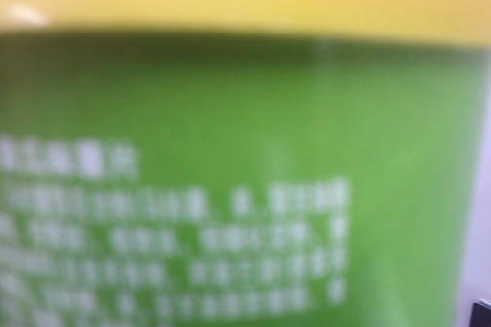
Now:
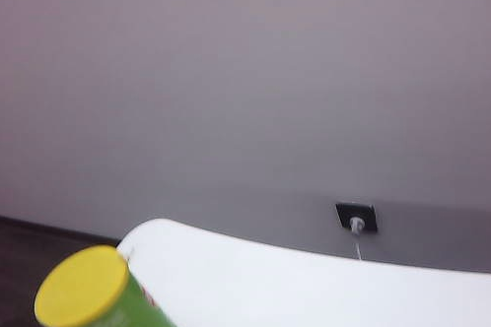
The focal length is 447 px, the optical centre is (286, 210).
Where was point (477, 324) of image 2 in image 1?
out of view
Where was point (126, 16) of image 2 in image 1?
out of view
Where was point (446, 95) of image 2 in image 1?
out of view
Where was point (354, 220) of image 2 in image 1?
out of view
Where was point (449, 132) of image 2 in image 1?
out of view
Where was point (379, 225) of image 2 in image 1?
out of view
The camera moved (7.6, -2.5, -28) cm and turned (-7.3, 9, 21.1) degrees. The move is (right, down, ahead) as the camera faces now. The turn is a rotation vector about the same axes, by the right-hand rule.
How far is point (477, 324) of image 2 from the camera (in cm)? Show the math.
Same point in image 1: out of view, so can't triangulate
Depth by eye ≈ 44.6 cm
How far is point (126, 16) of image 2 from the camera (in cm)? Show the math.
Same point in image 1: out of view, so can't triangulate
Depth by eye ≈ 86.8 cm
